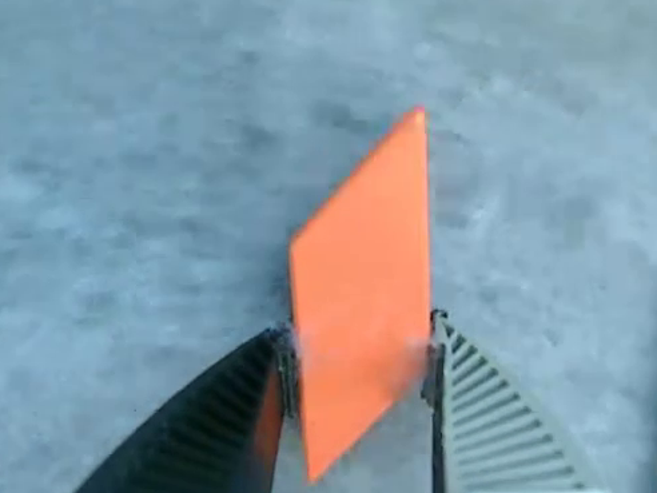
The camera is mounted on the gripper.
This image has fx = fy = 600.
From where this photo was taken, how far away is the spot at pixel x=230, y=416 in inches? -> 3.9 inches
Where along the depth axis is the spot at pixel x=578, y=362, counting from the camera in inches? -> 5.0 inches
Guess how far the spot at pixel x=319, y=281 is from the lens. Measure in inches. -> 4.4 inches
How far off is the spot at pixel x=355, y=293 from whoever took this picture in inches? -> 4.4 inches
